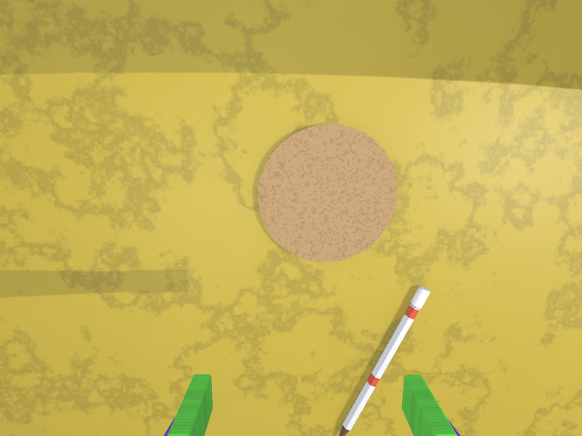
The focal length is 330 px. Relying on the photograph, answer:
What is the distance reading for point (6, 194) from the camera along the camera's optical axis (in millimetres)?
210

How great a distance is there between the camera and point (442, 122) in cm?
21.2

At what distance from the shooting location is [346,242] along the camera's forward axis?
225 millimetres

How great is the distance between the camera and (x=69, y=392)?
24.9 centimetres

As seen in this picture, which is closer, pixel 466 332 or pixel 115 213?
pixel 115 213

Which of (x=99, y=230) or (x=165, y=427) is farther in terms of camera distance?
(x=165, y=427)

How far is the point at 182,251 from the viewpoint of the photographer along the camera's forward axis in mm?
225

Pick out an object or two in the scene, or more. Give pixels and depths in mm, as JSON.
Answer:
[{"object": "pencil", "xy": [385, 358], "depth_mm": 247}, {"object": "coaster", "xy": [327, 193], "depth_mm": 216}]

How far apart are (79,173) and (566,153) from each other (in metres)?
0.320

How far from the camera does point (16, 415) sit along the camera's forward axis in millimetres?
252

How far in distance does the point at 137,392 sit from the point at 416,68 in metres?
0.302

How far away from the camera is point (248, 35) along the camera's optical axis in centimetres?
19.4

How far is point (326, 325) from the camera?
9.67 inches

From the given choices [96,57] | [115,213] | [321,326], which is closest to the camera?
[96,57]

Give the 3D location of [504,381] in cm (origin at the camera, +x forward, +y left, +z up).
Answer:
(26.7, -17.3, -13.3)

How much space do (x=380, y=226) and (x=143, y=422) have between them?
0.238 meters

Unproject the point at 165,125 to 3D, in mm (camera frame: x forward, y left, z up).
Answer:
(204, 77, 57)

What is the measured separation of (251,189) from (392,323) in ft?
0.477
